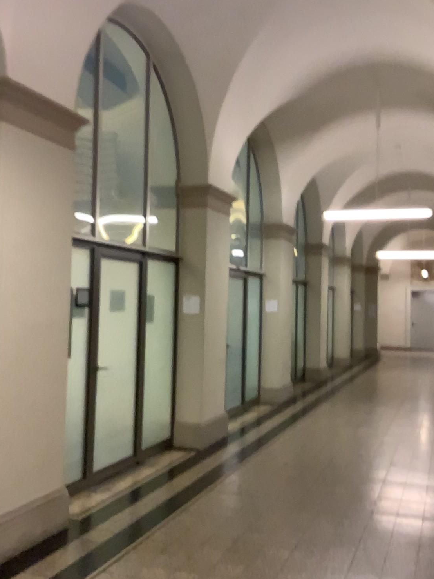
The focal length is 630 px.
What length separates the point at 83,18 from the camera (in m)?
4.60

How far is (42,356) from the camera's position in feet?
14.5

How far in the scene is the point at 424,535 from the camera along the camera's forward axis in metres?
4.34

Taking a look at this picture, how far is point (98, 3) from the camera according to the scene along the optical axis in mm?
4699

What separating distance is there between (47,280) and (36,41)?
163cm

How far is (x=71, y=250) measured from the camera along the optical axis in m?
4.80

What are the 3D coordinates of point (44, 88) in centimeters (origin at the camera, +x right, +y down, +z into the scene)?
(-121, -141, 443)

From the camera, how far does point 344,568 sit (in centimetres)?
393

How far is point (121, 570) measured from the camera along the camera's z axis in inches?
153

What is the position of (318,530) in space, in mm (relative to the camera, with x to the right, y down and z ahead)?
(723, 1711, 4523)

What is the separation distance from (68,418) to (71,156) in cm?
199

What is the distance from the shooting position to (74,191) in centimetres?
486

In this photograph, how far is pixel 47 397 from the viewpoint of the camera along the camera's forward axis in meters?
4.50

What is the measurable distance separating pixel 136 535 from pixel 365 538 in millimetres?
1562

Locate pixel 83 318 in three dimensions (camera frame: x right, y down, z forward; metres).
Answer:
(-1.03, 0.22, 4.92)
